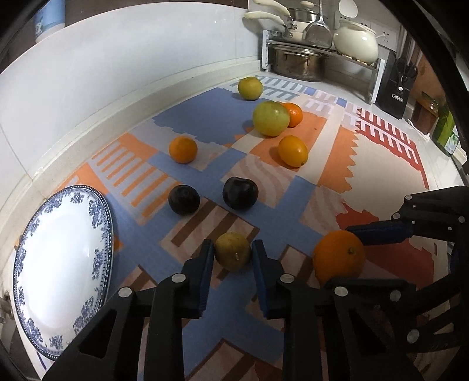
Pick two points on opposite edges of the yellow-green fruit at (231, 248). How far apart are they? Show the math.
Physical size ≈ 2.7 cm
Edge pixels: (230, 231), (234, 271)
Size in pixels = √((234 − 230)² + (271 − 231)²) = 40 px
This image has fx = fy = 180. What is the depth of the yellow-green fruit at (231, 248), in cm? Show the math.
Distance = focal length × physical size ÷ size in pixels = 180 × 2.7 ÷ 40 = 12.2 cm
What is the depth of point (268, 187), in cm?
17.4
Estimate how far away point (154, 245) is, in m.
0.138
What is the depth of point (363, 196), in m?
0.163
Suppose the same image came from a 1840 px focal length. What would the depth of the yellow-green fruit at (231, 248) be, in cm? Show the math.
Distance = focal length × physical size ÷ size in pixels = 1840 × 2.7 ÷ 40 = 124.2 cm
